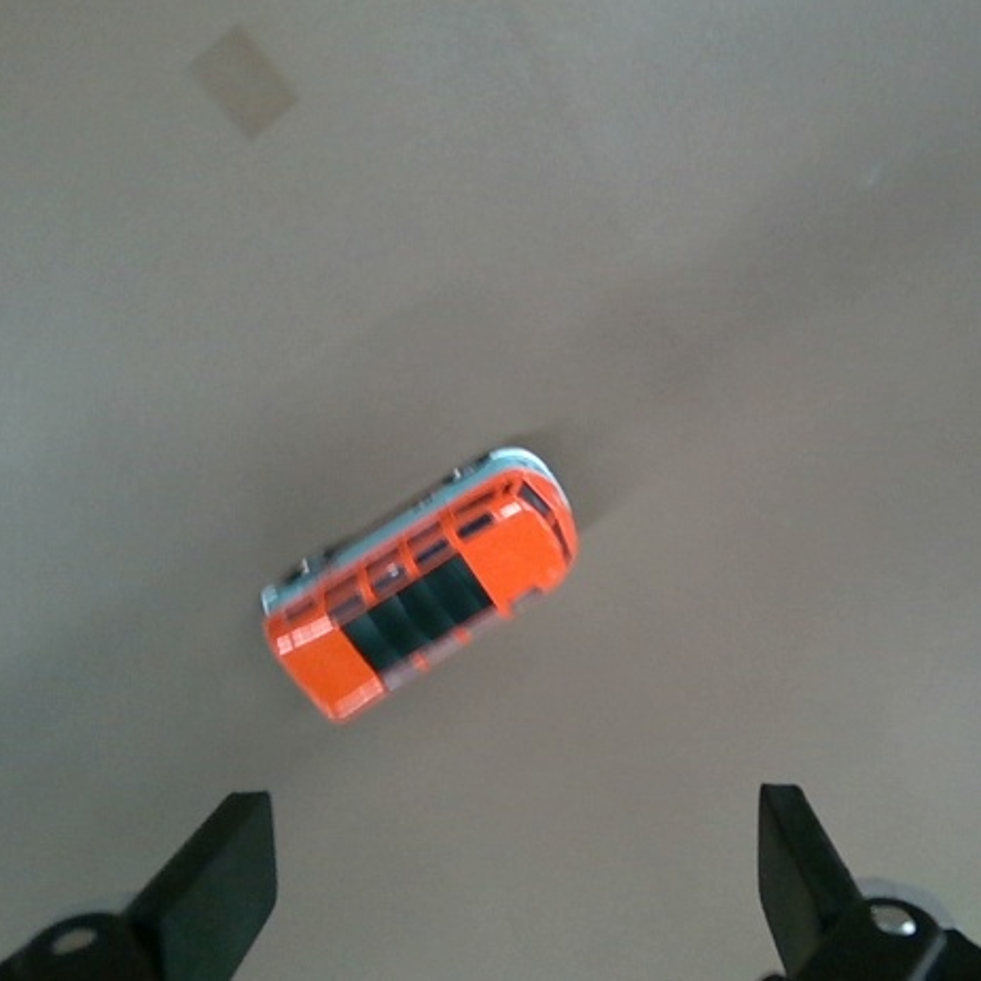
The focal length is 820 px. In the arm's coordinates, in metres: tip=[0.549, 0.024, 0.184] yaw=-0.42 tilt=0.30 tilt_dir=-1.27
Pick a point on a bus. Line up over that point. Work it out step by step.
Bus: at (420, 607)
Where the gripper would land: (464, 554)
Gap right in the image ≈ -0.017 m
Gap up in the image ≈ -0.018 m
Image right, in the arm's axes = (cos(yaw), sin(yaw)) = (cos(-0.42), sin(-0.42)) = (0.913, -0.408)
Image up, in the arm's axes = (-sin(yaw), cos(yaw)) = (0.408, 0.913)
Move = gap right × image right + gap up × image up = -0.017 × (0.913, -0.408) + (-0.018) × (0.408, 0.913) = (-0.023, -0.009) m
Goal = tip + move = (0.549, 0.024) + (-0.023, -0.009) = (0.526, 0.015) m
Distance to move = √((-0.023)² + (-0.009)²) = 0.025 m
Already lined up (within 0.02 m)? 0.025 ≥ 0.02, so no
